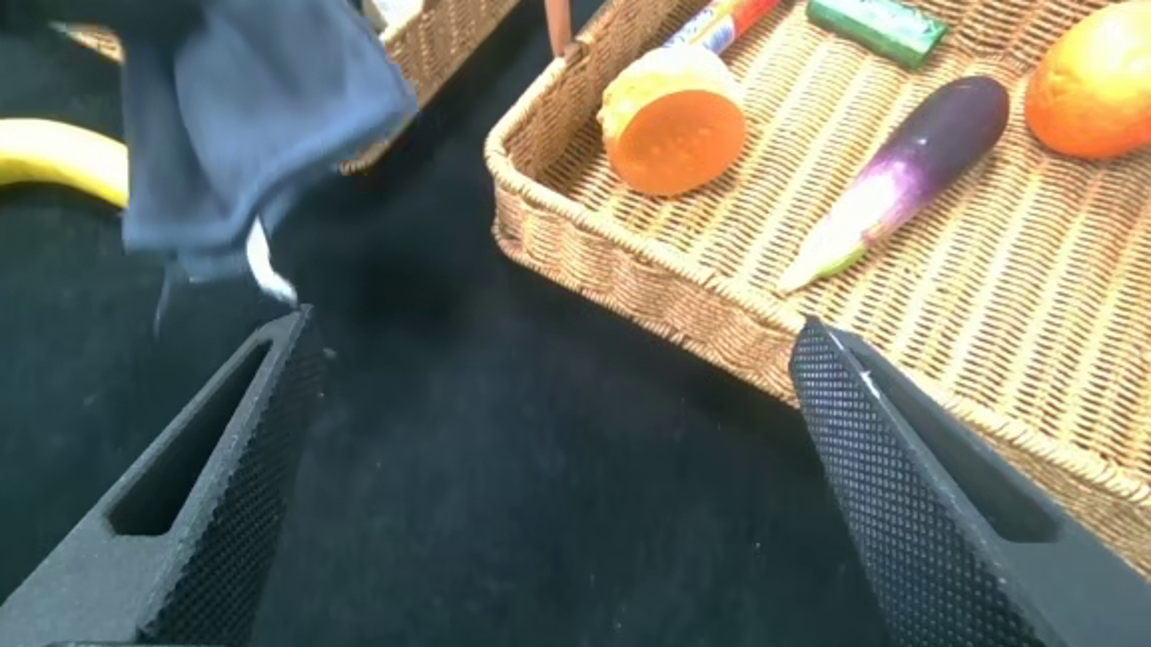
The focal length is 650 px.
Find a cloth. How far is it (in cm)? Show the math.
Pixel: (266, 88)
Opposite edges: (126, 143), (391, 131)
Apparent size = √((391 - 126)² + (143 - 131)²) = 265 px
True size ≈ 10.5 cm
Depth = focal length · true size / apparent size = 650 · 10.5 / 265 = 25.8 cm
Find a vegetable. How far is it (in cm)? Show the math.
Pixel: (948, 130)
Opposite edges: (776, 287), (1000, 85)
Apparent size = √((1000 - 776)² + (287 - 85)²) = 302 px
True size ≈ 16.9 cm
Depth = focal length · true size / apparent size = 650 · 16.9 / 302 = 36.4 cm
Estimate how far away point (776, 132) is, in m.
0.401
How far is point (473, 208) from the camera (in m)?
0.398
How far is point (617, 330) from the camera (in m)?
0.357
